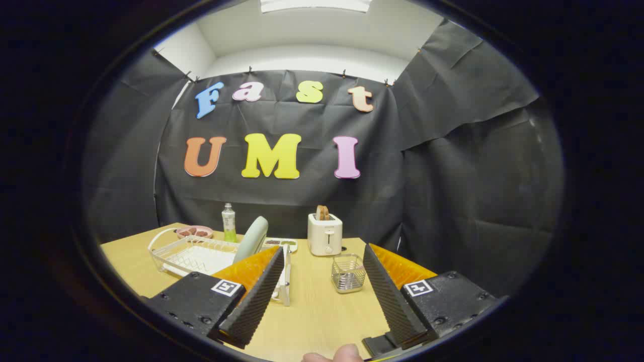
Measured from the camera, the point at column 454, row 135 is 21.6 inches away.
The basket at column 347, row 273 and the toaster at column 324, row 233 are 10.4 inches apart.
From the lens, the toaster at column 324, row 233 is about 23.2 inches away.
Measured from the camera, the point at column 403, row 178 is 40.2 inches away.
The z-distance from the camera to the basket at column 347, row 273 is 13.1 inches.
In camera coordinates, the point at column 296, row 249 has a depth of 24.6 inches.
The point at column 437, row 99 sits 23.5 inches from the camera.
